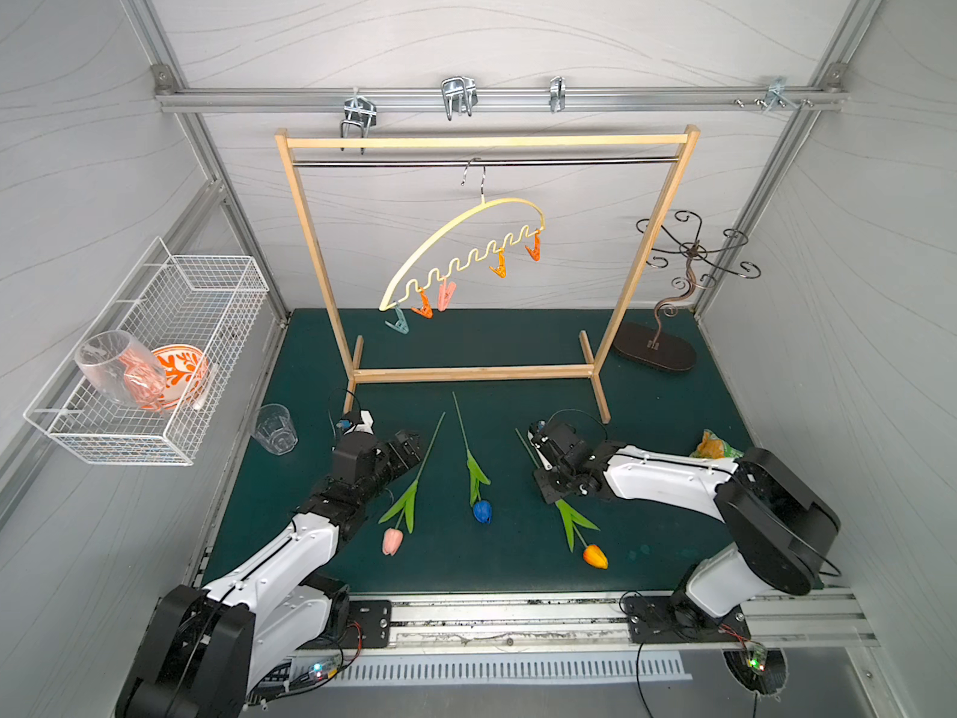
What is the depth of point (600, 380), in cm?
106.5
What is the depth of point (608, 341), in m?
0.99
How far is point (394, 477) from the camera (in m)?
0.79
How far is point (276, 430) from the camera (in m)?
0.98
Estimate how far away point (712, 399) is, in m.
1.07
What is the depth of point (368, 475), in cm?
69.2
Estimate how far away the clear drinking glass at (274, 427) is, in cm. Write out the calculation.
Edges: (274, 402), (274, 452)
Actual size: about 11.0 cm
Apparent size = 452 - 402 = 50 px
Focal length: about 440 px
Depth = focal length * actual size / apparent size = 440 * 11.0 / 50 = 96.8 cm
